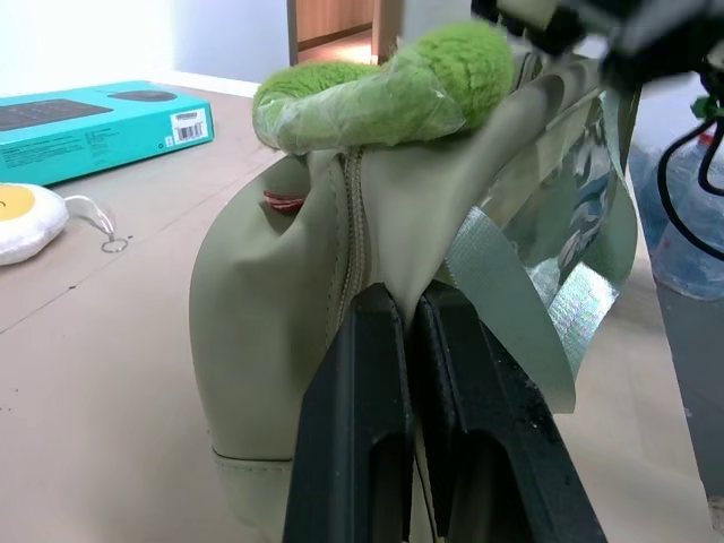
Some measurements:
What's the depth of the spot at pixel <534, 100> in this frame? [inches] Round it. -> Roughly 5 inches.
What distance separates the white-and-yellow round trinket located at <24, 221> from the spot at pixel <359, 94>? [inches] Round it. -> Roughly 12 inches in a straight line.
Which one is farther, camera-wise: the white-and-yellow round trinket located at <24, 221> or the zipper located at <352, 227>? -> Farther: the white-and-yellow round trinket
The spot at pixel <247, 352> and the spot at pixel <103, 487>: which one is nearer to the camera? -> That would be the spot at pixel <247, 352>.
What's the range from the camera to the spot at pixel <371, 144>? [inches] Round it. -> About 4 inches from the camera.
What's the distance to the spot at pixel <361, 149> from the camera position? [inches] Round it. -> Approximately 4 inches.
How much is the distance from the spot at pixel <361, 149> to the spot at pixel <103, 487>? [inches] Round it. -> That's roughly 7 inches.
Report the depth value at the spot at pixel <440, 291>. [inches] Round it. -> 3 inches, roughly.
